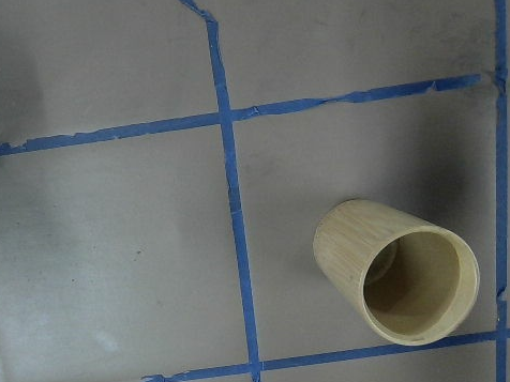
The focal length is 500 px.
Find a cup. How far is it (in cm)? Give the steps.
Pixel: (401, 268)
Opposite edges: (339, 205), (458, 324)
Size in pixels = √((458 − 339)² + (324 − 205)²) = 168 px
Physical size ≈ 13.7 cm
Depth = focal length × physical size ÷ size in pixels = 500 × 13.7 ÷ 168 = 40.8 cm
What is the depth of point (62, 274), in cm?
45.8
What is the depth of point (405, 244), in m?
0.42
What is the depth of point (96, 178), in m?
0.44
